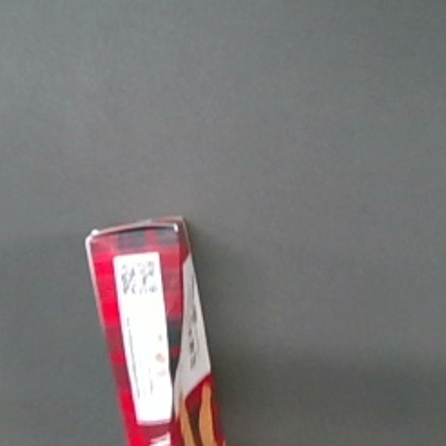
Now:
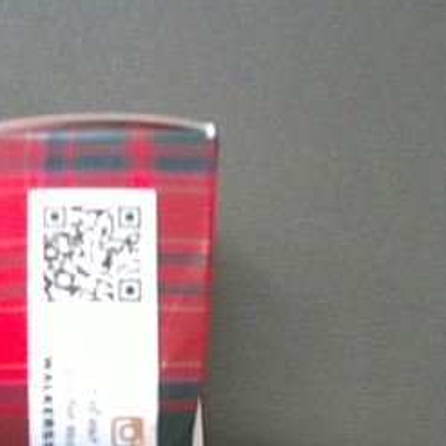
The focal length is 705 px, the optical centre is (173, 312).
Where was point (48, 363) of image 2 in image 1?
[122, 315]
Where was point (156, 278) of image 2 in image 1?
[161, 284]
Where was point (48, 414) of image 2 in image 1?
[124, 332]
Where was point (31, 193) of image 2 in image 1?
[114, 258]
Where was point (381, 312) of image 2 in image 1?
[285, 261]
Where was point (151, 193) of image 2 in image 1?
[156, 253]
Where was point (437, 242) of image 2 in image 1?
[312, 221]
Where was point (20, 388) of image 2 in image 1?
[119, 327]
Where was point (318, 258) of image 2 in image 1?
[249, 236]
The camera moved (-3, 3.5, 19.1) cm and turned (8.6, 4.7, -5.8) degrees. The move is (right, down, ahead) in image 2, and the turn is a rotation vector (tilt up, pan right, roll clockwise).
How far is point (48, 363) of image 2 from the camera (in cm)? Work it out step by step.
Match in image 1: (122, 315)
Lens distortion: small
Corrected for the turn = (122, 315) rotated by (-8.6, -4.7, 5.8) degrees = (57, 414)
Shift in y = 414 - 363 = 51 px
Pixels from centre = 414 - 312 = 102 px
Depth = (focal length * move down - pixels from centre * move ahead) / shift = (705 * 3.5 - 102 * 19.1) / 51 = (2467.5 - 1948.2) / 51 = 519.3 / 51 = 10.2 cm
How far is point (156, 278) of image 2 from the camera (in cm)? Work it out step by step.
Match in image 1: (161, 284)
Lens distortion: small
Corrected for the turn = (161, 284) rotated by (-8.6, -4.7, 5.8) degrees = (100, 386)
Shift in y = 386 - 278 = 108 px
Pixels from centre = 386 - 312 = 74 px
Depth = (focal length * move down - pixels from centre * move ahead) / shift = (705 * 3.5 - 74 * 19.1) / 108 = (2467.5 - 1413.4) / 108 = 1054.1 / 108 = 9.8 cm
